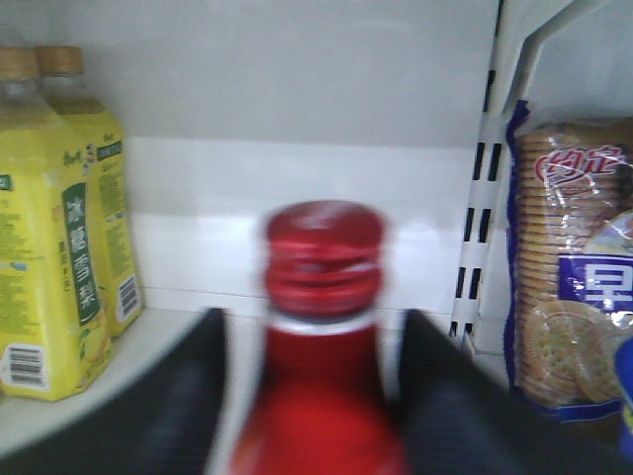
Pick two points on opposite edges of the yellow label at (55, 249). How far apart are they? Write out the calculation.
Physical size ≈ 17.6 cm
Endpoints: (55, 120), (55, 399)
Size in the image = 399 - 120 = 279 px
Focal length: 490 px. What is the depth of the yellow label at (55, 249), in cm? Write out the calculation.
Distance from the camera = focal length × physical size / size in the image = 490 × 17.6 / 279 = 30.9 cm
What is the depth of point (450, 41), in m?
0.324
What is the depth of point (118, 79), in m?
0.363
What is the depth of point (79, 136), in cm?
31.5
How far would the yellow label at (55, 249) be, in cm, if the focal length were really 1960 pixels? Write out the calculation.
Distance from the camera = focal length × physical size / size in the image = 1960 × 17.6 / 279 = 123.6 cm
